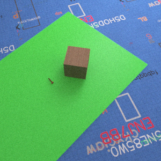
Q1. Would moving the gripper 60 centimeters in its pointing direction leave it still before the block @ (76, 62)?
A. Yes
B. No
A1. B

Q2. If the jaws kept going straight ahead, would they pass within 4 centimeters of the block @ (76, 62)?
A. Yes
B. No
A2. A

